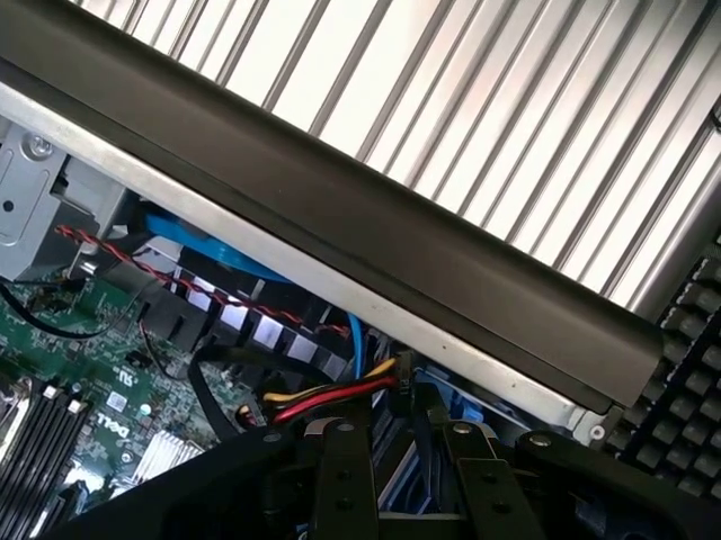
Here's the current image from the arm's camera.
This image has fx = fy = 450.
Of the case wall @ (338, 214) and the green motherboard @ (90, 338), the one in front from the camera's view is the case wall.
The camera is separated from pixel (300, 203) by 15.4 cm.
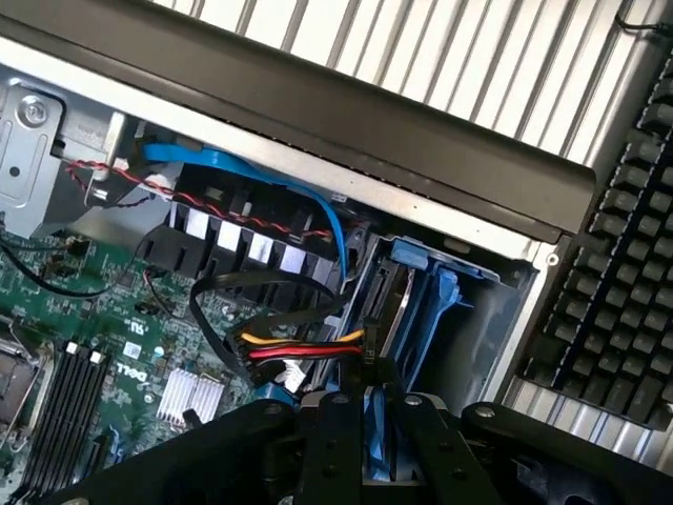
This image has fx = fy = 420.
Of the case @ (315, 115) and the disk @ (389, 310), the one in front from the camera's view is the case.
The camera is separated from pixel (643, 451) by 35.8 cm.
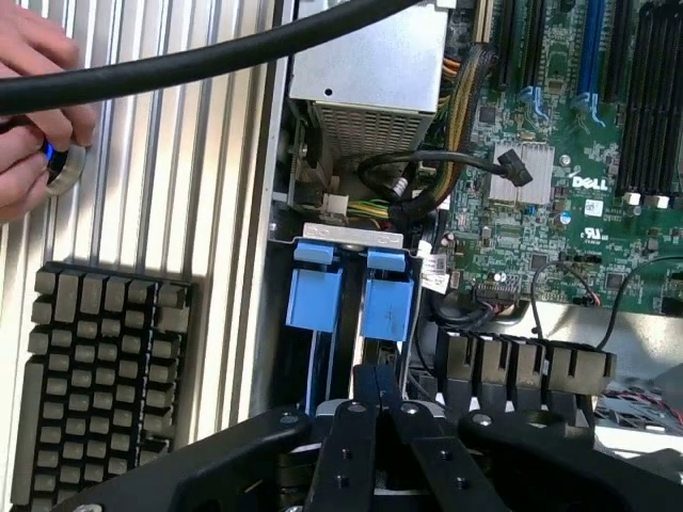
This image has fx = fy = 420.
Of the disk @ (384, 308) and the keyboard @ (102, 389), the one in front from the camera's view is the disk.
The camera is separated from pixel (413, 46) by 17.2 cm.
